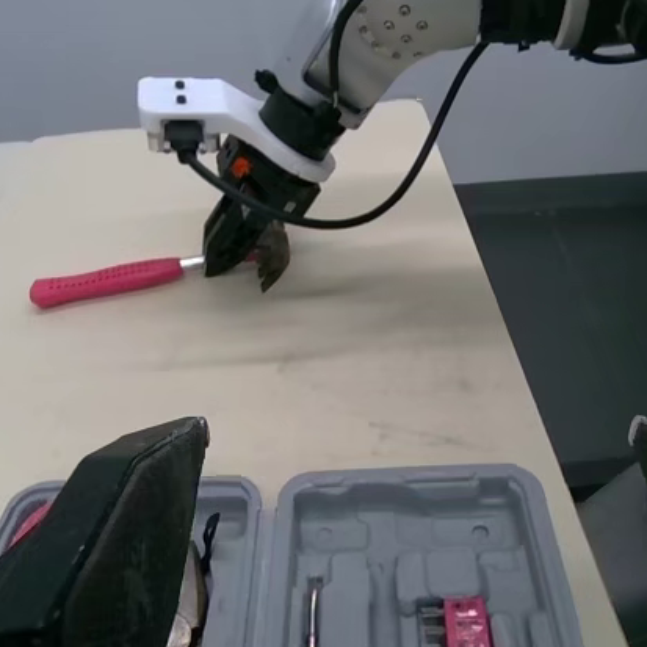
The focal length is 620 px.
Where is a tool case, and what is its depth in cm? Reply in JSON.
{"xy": [403, 539], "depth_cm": 27.8}
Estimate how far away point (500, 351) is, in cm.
37.2
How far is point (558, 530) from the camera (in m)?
0.283
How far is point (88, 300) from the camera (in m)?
0.425
